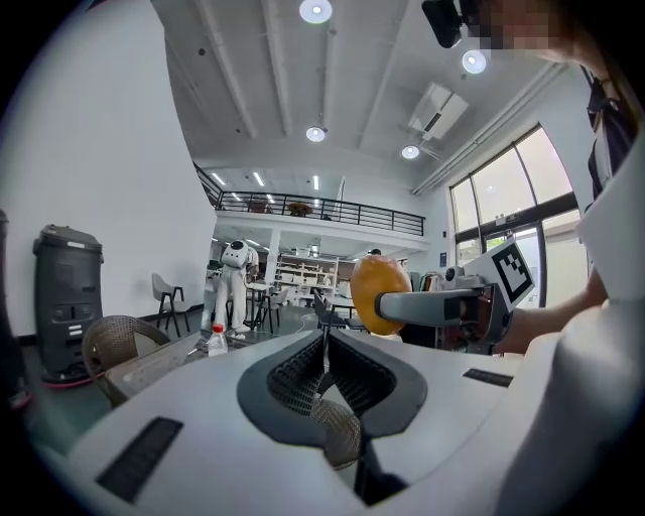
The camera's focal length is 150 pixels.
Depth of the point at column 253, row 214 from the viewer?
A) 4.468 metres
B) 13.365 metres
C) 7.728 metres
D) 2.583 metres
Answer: A) 4.468 metres
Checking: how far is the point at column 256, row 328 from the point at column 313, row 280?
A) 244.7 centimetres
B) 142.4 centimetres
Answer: A) 244.7 centimetres
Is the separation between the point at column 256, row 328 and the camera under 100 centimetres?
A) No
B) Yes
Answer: A) No
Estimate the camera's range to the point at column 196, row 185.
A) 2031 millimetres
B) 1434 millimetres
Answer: A) 2031 millimetres
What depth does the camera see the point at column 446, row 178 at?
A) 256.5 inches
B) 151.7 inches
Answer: B) 151.7 inches
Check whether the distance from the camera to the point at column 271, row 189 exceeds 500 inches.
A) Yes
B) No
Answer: B) No
